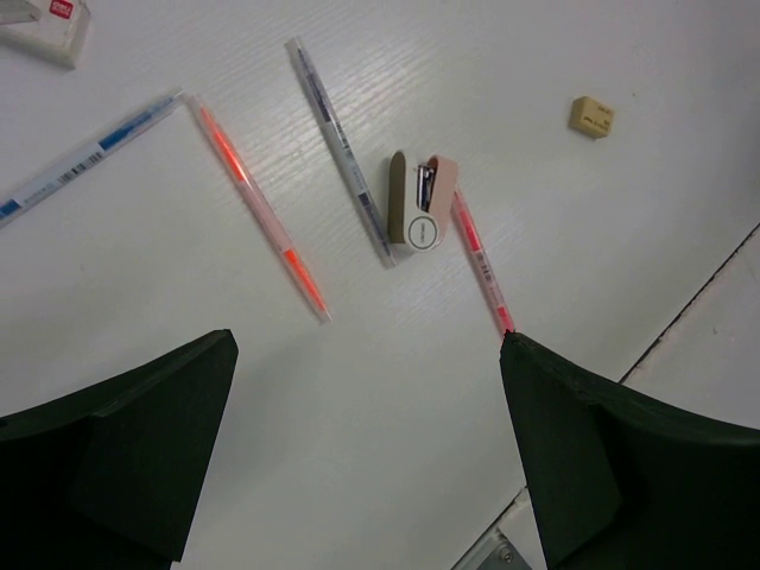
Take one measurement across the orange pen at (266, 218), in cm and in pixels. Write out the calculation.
Physical size ≈ 15.4 cm
Edge pixels: (193, 97), (329, 321)
Size in the image = sqrt((329 - 193)^2 + (321 - 97)^2) = 262 px
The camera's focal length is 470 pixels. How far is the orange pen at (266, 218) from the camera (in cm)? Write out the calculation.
Distance = focal length * physical size / size in the image = 470 * 15.4 / 262 = 27.6 cm
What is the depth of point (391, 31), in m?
0.303
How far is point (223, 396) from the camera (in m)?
0.143
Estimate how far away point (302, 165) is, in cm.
28.9
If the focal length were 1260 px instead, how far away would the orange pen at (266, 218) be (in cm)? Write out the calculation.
Distance = focal length * physical size / size in the image = 1260 * 15.4 / 262 = 74.1 cm
